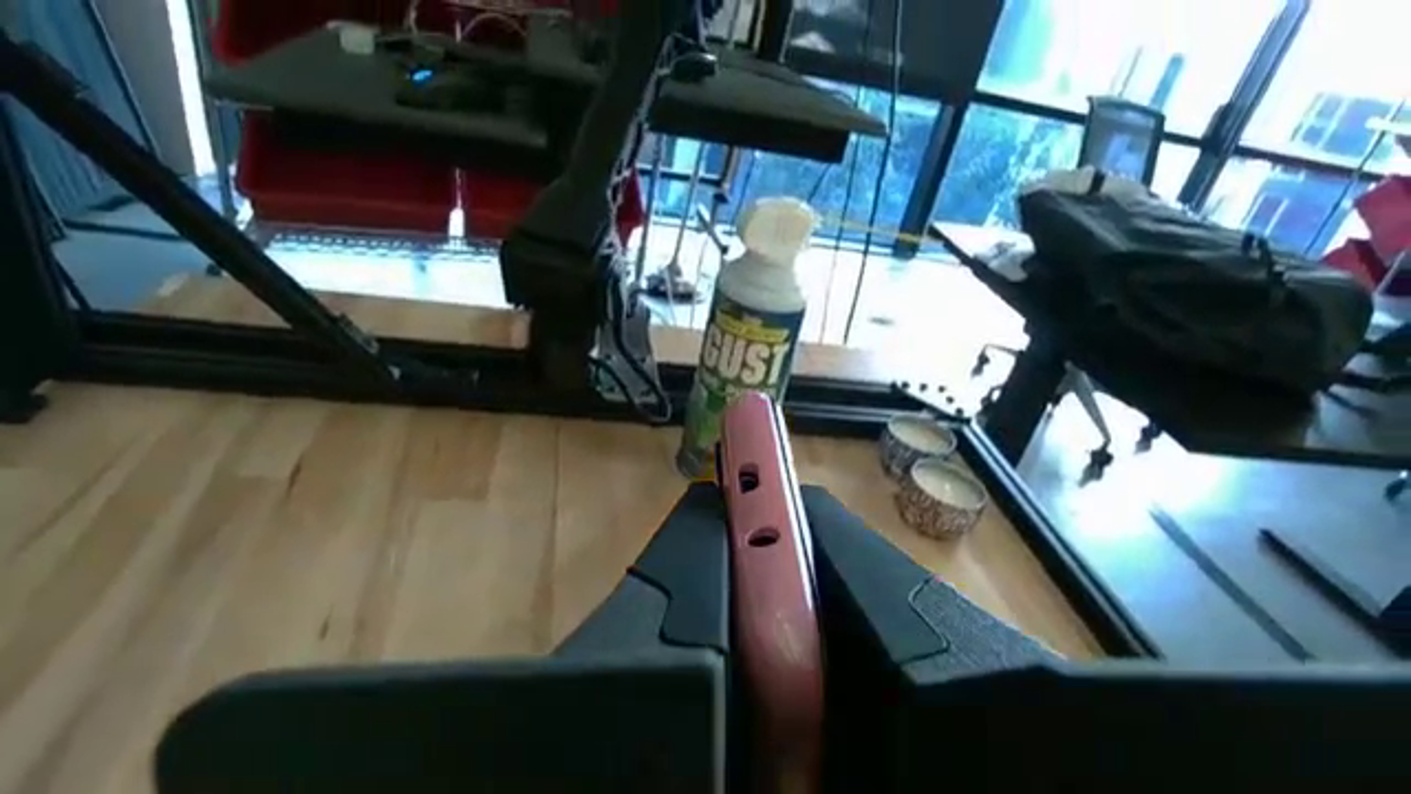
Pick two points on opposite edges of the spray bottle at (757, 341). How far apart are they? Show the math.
Real size ≈ 6.2 cm
Opposite edges: (707, 329), (795, 351)
Size in pixels = √((795 − 707)² + (351 − 329)²) = 91 px
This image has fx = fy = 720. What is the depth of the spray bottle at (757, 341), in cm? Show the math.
Distance from the camera = focal length × real size ÷ size in pixels = 720 × 6.2 ÷ 91 = 49.1 cm
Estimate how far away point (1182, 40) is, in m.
3.543
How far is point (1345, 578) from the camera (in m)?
2.029
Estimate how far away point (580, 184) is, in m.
0.511
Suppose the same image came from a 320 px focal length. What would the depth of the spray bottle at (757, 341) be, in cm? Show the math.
Distance from the camera = focal length × real size ÷ size in pixels = 320 × 6.2 ÷ 91 = 21.8 cm
